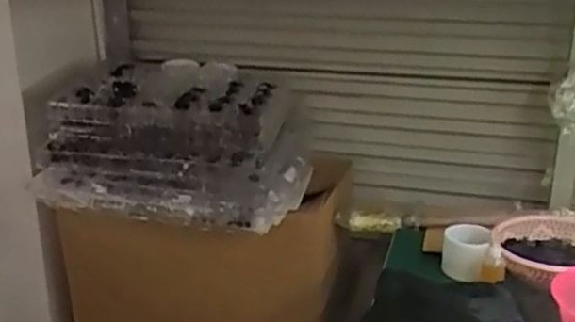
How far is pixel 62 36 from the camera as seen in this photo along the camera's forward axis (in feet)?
5.62

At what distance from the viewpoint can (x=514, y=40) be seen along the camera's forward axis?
1.46 metres

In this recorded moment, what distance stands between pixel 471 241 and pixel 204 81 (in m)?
0.69

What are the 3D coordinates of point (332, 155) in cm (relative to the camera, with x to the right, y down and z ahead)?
(10.8, -1.3, 161.9)

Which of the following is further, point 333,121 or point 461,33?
point 333,121

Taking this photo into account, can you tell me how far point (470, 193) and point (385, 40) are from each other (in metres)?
0.41

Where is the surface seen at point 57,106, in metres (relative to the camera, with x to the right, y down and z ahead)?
(-0.451, -0.106, 1.311)

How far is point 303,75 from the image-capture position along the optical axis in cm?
156.9

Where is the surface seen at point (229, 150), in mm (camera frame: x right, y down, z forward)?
(-111, -21, 1282)

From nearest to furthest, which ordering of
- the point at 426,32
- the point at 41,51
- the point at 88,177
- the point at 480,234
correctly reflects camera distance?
the point at 480,234, the point at 88,177, the point at 426,32, the point at 41,51

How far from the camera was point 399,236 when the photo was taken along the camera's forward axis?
134.9 centimetres

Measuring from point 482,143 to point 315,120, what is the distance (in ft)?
1.29

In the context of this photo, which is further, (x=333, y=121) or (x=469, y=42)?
(x=333, y=121)

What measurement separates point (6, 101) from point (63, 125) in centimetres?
27.2

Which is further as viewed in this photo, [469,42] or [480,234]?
[469,42]

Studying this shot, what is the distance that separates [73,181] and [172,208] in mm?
217

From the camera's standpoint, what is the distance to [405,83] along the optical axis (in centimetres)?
151.8

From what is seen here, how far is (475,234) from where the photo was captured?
1.18m

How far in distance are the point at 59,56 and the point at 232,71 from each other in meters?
0.46

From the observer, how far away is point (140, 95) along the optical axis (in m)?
1.41

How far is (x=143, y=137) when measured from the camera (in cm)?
131.1

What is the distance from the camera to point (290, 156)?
149.9 centimetres

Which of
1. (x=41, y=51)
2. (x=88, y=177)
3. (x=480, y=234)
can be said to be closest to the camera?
(x=480, y=234)
